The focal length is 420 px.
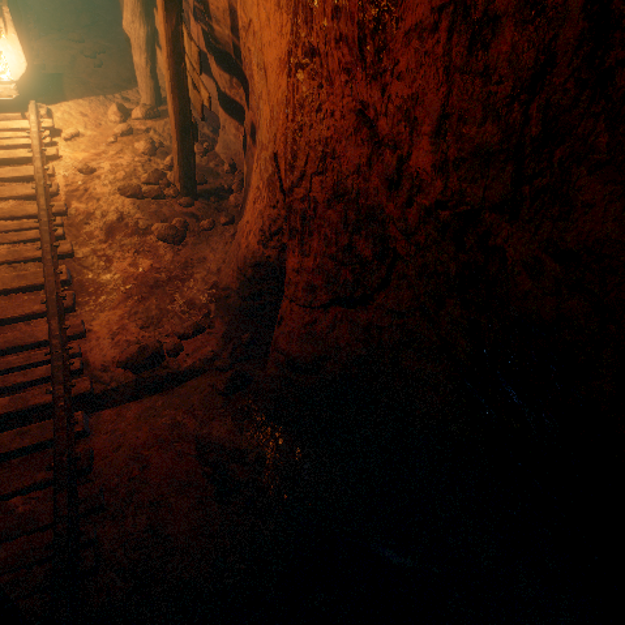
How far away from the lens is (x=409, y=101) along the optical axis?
1.82 metres

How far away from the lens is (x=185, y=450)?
3.53 meters

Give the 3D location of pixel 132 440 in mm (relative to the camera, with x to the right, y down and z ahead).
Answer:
(-1538, 1094, 3585)

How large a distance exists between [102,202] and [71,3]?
7.02m

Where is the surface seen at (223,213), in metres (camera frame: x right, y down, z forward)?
(-1.22, -1.37, 5.79)

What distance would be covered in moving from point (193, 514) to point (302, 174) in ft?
8.50

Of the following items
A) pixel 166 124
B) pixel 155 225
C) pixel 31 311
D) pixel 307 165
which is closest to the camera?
pixel 307 165

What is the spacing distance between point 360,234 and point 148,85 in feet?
20.6

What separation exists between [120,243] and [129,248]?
0.14 metres

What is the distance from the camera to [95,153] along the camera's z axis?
21.0 ft

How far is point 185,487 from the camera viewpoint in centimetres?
322

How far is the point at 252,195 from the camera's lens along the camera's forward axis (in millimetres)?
4582

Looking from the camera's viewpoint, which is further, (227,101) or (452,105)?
(227,101)

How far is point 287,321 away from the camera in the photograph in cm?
348

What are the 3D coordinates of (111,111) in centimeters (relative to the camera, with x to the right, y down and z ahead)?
(-329, -329, 695)

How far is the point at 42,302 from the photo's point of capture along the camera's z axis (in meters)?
4.45

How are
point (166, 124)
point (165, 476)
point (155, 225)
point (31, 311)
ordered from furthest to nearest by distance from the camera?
point (166, 124) → point (155, 225) → point (31, 311) → point (165, 476)

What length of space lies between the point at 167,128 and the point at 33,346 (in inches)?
174

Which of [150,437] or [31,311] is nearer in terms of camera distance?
[150,437]

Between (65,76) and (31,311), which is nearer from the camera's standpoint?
(31,311)

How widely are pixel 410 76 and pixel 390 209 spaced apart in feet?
2.13

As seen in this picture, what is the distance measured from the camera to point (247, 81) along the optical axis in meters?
4.94

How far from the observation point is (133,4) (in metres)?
6.17
